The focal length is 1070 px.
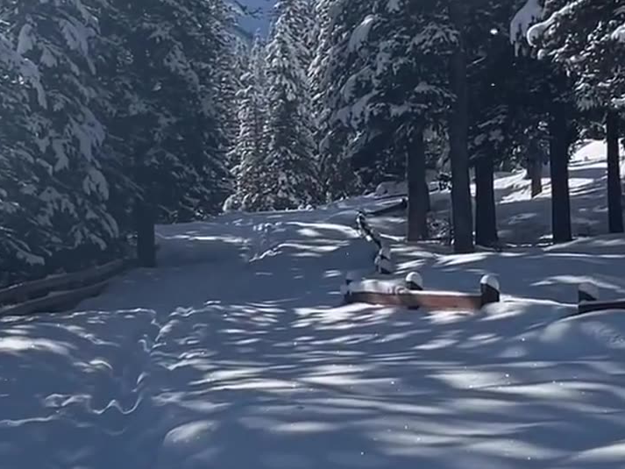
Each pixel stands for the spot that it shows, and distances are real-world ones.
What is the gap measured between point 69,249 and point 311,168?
4405 cm

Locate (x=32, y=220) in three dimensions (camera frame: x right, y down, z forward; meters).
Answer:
(-5.92, -0.30, 22.67)

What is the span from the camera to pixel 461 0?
82.5 ft

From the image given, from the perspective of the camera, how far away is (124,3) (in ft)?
103

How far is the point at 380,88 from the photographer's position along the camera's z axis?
94.8 ft

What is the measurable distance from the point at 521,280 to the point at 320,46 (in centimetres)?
2186

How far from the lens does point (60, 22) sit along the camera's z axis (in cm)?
2531

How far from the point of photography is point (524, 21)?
21.2 m

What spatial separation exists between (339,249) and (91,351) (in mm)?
20097

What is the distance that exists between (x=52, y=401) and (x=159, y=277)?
17.7 meters

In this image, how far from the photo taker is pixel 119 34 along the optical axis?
30.9 m

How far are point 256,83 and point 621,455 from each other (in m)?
73.2

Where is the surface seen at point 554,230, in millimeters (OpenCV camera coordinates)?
(6447, -93, 28273)

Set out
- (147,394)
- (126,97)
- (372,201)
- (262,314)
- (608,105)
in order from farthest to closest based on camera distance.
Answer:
(372,201) → (126,97) → (608,105) → (262,314) → (147,394)

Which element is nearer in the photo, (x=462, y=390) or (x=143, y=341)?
(x=462, y=390)

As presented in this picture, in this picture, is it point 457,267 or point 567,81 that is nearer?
point 457,267

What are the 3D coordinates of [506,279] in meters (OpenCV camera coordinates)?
(3.26, 0.75, 17.86)

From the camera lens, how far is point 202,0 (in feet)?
108

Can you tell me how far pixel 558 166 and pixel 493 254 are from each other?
522cm

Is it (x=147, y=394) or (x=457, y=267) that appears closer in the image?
(x=147, y=394)

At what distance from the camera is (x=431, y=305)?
13.4m

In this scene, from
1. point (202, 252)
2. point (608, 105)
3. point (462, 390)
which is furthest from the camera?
point (202, 252)

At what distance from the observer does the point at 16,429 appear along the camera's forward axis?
881 cm
